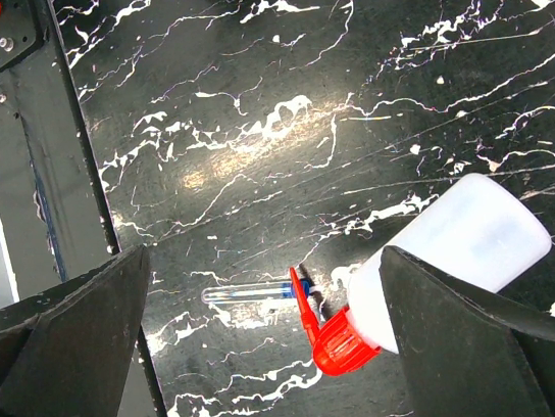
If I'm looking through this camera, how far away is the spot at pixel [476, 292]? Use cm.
~9.8 centimeters.
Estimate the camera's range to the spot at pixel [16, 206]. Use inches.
~15.3 inches.
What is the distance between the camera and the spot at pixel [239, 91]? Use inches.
~12.5 inches.
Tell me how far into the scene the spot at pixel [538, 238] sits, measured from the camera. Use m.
~0.204 meters.
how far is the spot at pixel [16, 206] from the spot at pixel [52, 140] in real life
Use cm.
~7.7 centimeters.
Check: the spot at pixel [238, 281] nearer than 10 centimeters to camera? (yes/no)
No.
